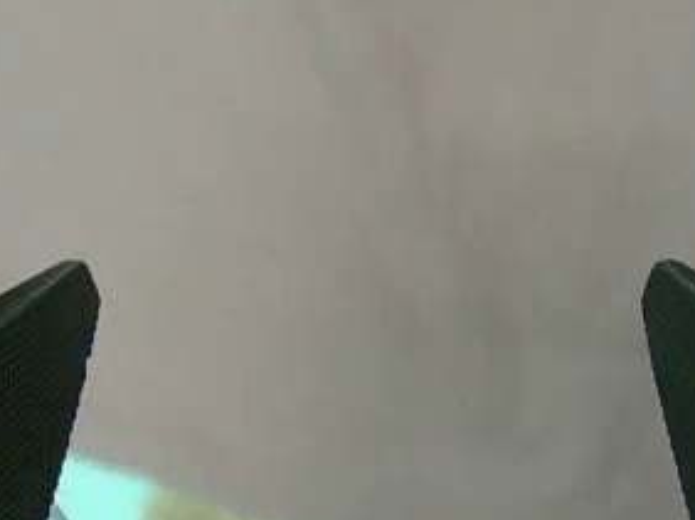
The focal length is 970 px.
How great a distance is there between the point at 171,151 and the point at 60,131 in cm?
3.7

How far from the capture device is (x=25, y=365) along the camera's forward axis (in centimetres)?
12.4

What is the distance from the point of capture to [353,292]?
0.253 m

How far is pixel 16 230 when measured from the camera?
0.289 m

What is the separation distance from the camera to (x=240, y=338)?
0.267m

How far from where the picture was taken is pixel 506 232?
23.6 cm

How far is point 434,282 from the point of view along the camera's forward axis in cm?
24.4

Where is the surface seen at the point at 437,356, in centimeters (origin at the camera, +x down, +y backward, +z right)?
(2.4, -24.7, 2.3)

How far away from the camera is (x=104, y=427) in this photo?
0.943 feet

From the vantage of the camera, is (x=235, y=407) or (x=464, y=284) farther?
(x=235, y=407)

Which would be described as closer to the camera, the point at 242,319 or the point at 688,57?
the point at 688,57

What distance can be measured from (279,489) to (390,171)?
0.092m

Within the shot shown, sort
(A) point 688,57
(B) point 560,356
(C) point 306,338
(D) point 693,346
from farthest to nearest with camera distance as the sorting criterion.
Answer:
(C) point 306,338
(B) point 560,356
(A) point 688,57
(D) point 693,346

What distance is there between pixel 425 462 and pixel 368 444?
16 millimetres

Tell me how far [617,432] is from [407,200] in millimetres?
75

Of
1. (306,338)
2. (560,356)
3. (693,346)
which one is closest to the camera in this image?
(693,346)

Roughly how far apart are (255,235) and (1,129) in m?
0.087

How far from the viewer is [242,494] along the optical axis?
0.899 ft

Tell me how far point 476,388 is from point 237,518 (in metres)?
0.080

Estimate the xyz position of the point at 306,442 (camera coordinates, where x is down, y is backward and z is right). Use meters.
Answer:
(0.048, -0.264, -0.011)

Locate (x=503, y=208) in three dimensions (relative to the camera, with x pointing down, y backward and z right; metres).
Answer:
(-0.013, -0.235, 0.038)

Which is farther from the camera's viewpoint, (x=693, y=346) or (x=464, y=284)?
(x=464, y=284)

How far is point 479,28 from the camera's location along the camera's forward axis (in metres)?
0.230
